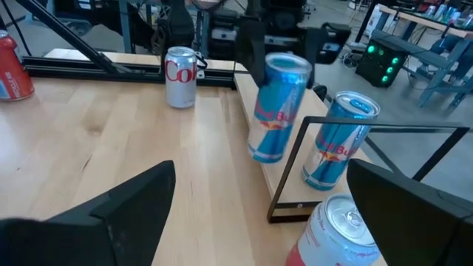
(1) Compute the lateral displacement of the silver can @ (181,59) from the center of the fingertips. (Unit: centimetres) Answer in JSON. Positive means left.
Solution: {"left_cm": 11.9}
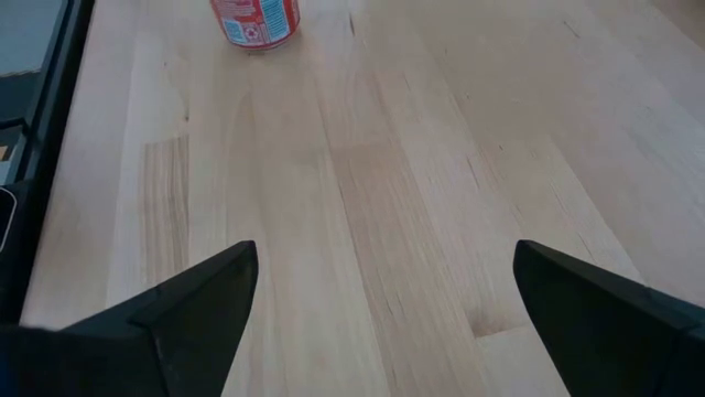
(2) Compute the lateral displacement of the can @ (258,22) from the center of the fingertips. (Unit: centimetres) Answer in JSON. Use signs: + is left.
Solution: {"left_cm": 8.3}
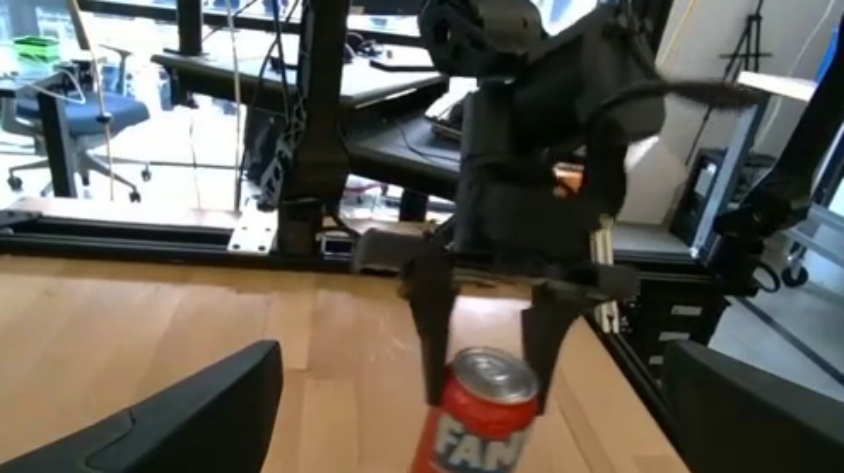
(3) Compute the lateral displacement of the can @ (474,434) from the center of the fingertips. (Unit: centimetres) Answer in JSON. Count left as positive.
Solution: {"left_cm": -2.6}
